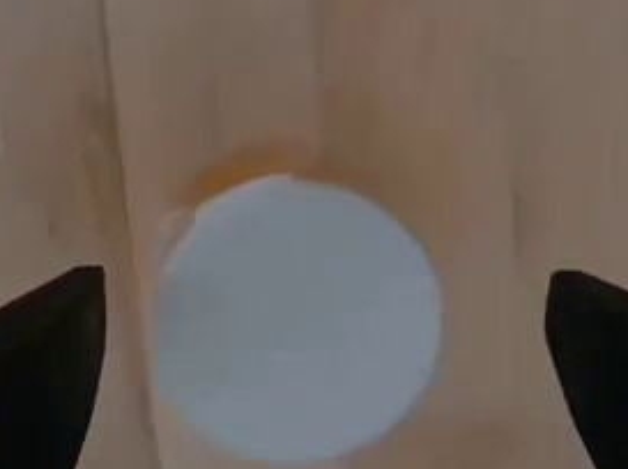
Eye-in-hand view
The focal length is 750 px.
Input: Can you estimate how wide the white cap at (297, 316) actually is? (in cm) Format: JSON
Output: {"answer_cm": 4.8}
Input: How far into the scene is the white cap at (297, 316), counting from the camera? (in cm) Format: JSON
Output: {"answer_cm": 11.7}
